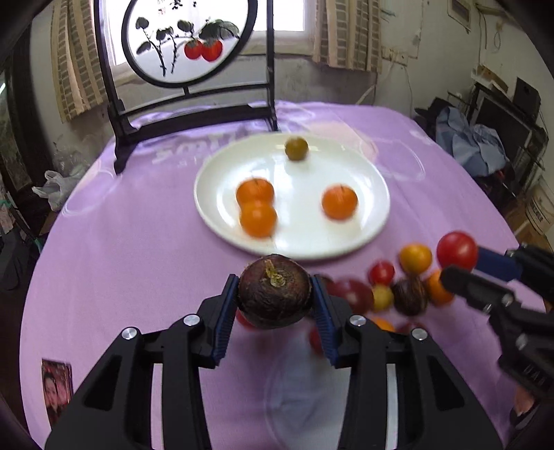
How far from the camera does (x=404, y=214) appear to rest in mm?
269

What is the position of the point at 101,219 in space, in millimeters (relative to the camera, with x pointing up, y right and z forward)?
(14, -279, 262)

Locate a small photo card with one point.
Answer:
(57, 391)

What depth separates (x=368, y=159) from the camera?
1.134 feet

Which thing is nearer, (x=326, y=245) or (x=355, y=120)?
(x=326, y=245)

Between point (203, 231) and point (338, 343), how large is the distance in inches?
8.53

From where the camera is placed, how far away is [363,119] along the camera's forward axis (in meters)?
0.45

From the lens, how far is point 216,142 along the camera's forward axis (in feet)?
1.27

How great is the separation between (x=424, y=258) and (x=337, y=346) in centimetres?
18.6

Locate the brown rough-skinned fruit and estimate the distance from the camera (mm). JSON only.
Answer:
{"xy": [274, 294], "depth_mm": 103}

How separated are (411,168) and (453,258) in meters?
0.32

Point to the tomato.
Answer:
(456, 250)

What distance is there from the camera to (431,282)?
0.576 ft

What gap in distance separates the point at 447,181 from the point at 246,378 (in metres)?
0.47

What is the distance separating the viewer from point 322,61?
710mm

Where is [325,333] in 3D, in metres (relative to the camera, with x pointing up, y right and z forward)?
(-0.045, 0.022, 0.082)

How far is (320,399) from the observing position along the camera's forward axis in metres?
0.14

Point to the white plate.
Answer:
(346,242)

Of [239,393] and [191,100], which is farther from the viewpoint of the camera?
[191,100]

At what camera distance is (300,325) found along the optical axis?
0.18m

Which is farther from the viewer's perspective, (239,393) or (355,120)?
(355,120)
